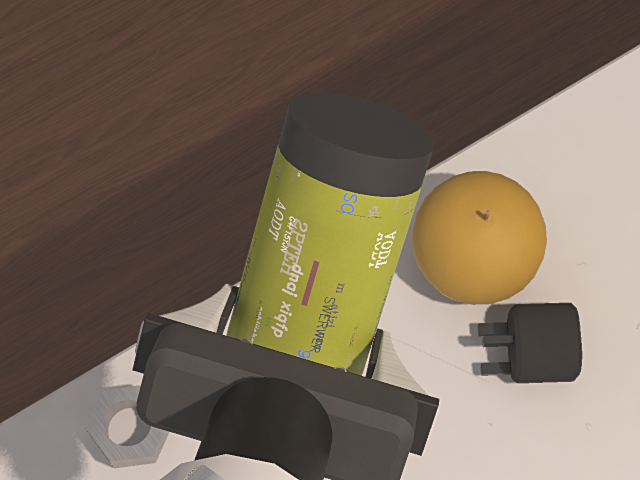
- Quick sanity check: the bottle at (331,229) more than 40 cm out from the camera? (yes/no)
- Yes
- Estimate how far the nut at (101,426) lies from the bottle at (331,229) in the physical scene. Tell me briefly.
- Estimated: 32.9 cm.
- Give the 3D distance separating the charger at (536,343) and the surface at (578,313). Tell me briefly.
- roughly 5.5 cm
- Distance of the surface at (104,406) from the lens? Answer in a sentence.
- The camera is 89.6 cm from the surface at (104,406).
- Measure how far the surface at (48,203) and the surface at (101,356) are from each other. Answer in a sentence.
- My estimate is 16.0 cm.
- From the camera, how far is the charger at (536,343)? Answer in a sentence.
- The charger at (536,343) sits about 89.1 cm away.
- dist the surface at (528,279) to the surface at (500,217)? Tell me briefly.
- Looks like 4.0 cm.
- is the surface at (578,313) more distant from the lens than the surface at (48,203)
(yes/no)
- No
